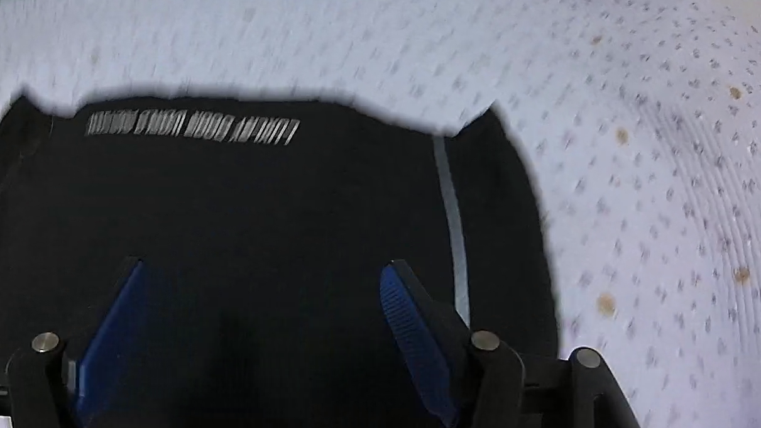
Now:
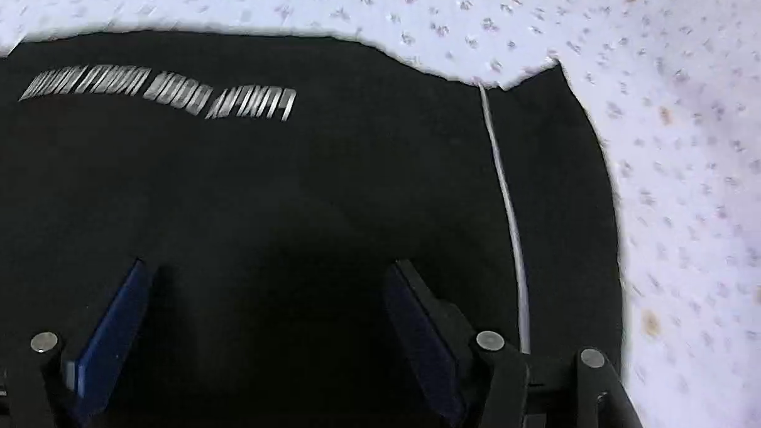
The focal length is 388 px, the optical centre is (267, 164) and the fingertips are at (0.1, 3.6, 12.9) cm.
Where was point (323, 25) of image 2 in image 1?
[323, 94]
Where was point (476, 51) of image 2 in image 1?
[449, 106]
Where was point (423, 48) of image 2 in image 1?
[403, 107]
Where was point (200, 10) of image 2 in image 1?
[229, 86]
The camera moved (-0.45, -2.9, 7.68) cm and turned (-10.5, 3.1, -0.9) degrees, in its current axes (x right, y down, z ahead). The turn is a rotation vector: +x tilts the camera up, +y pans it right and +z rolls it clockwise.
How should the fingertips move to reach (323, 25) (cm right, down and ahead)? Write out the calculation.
Match in image 1: (323, 94)
Lens distortion: too large to triangulate
Depth by eye: about 29.0 cm
Right of the camera: about 4.5 cm
Down from the camera: about -11.0 cm
From the fingertips = (right, down, depth) - fingertips = (4.5, -11.0, 29.0) - (0.1, 3.6, 12.9) = (4.4, -14.6, 16.1) cm
Between the fingers? no
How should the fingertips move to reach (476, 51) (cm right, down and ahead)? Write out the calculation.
Match in image 1: (449, 106)
Lens distortion: too large to triangulate
Depth by eye: about 26.2 cm
Right of the camera: about 16.3 cm
Down from the camera: about -8.9 cm
From the fingertips = (right, down, depth) - fingertips = (16.3, -8.9, 26.2) - (0.1, 3.6, 12.9) = (16.2, -12.5, 13.3) cm
Between the fingers? no
